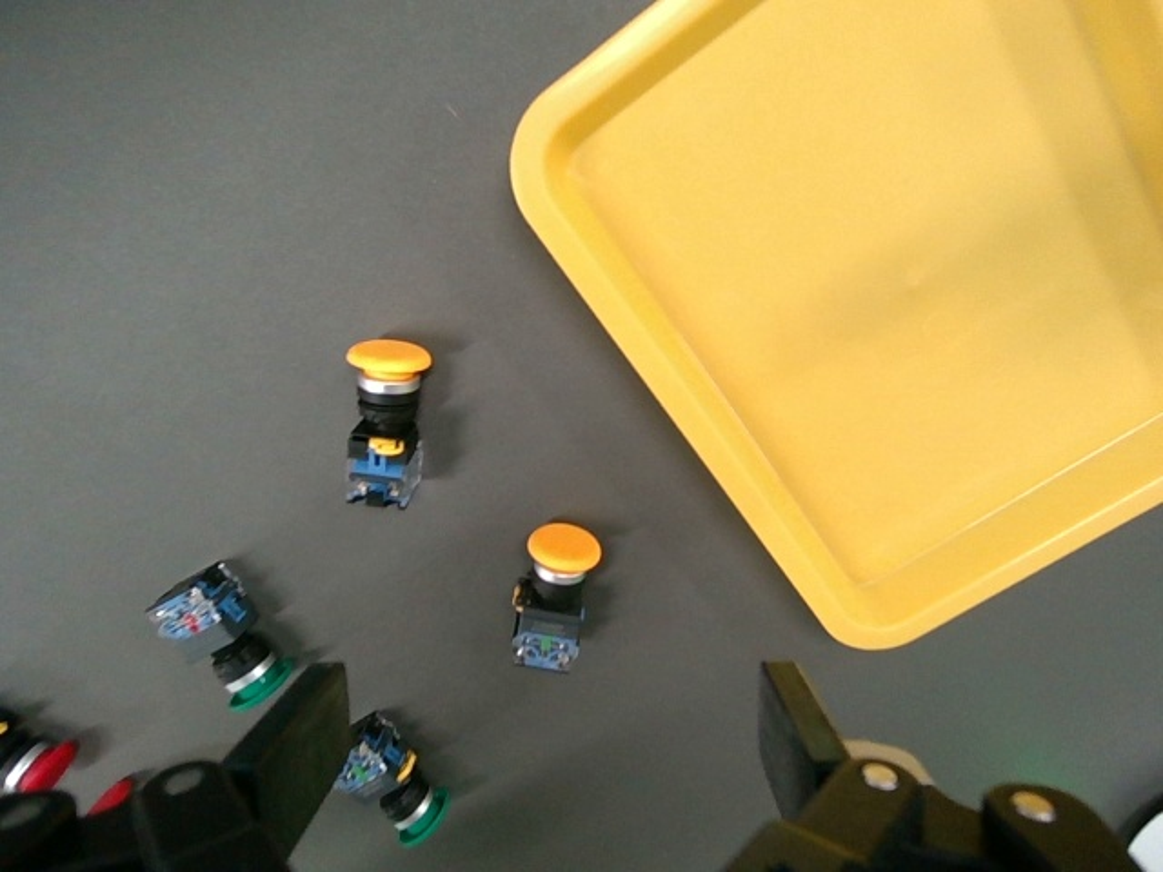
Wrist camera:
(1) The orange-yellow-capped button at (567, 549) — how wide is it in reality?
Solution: 0.038 metres
